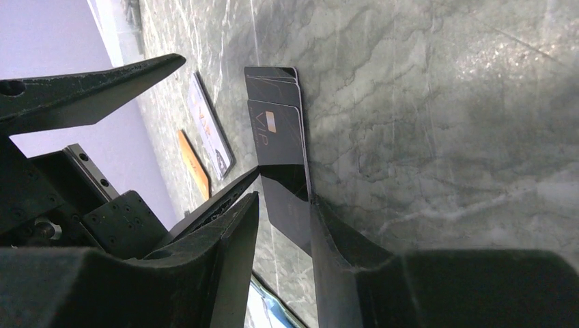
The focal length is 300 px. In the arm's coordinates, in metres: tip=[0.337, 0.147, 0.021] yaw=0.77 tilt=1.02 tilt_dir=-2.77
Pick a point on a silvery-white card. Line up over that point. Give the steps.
Silvery-white card: at (214, 143)
Spot straight below the gripper: (305, 191)
Error right in the picture ≈ -0.130 m
Error up in the picture ≈ -0.025 m (measured parallel to the ground, though from here the point appears above the landing spot)
Picture right, in the arm's axes = (cos(yaw), sin(yaw)) = (cos(0.77), sin(0.77)) = (0.718, 0.696)
Picture up, in the arm's axes = (-sin(yaw), cos(yaw)) = (-0.696, 0.718)
Move = error right × picture right + error up × picture up = -0.130 × (0.718, 0.696) + (-0.025) × (-0.696, 0.718) = (-0.076, -0.108) m
Goal = tip + move = (0.337, 0.147) + (-0.076, -0.108) = (0.261, 0.039) m
Length of the move = √((-0.076)² + (-0.108)²) = 0.132 m
Lined up already (within 0.02 m)? 0.132 ≥ 0.02, so no
